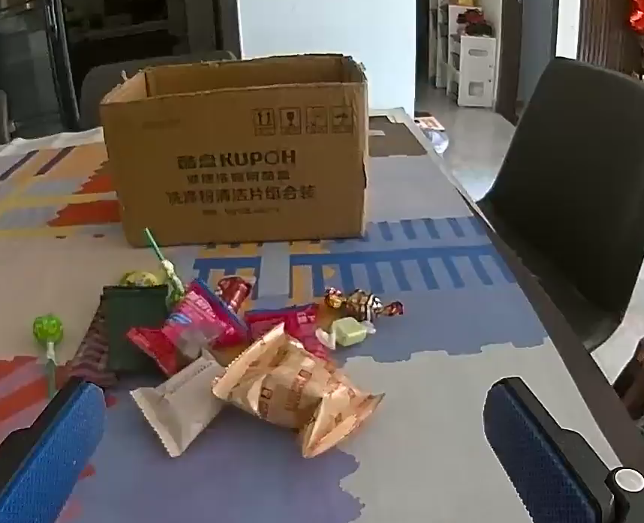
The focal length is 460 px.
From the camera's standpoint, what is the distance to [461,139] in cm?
289.1

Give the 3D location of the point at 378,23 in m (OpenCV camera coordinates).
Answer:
(0.200, -0.797, 1.406)

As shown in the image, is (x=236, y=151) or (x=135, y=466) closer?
(x=135, y=466)

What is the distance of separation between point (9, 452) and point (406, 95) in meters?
1.652

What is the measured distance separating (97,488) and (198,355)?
0.109 m

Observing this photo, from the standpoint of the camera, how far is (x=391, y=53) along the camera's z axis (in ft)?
4.806

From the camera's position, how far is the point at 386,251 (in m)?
0.422

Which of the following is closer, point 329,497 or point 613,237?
point 329,497

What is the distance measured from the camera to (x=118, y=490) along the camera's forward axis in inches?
8.66

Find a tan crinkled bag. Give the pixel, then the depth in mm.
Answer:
(296, 390), 238 mm

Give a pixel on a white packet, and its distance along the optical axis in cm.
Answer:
(180, 401), 25.1 cm

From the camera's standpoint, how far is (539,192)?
0.811 metres

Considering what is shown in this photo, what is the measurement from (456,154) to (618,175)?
2113mm

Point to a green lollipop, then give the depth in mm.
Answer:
(46, 330), 304 mm

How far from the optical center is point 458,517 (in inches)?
8.22

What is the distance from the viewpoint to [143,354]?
0.295 meters

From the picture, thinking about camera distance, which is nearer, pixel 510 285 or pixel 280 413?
pixel 280 413

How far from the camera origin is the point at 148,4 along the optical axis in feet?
10.127

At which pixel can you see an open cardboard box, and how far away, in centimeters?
(240, 161), 38.5 centimeters

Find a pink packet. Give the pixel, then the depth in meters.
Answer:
[191, 334], 0.290 meters

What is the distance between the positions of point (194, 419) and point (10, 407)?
146 mm

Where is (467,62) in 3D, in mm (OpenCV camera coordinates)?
(1186, -1571, 3329)
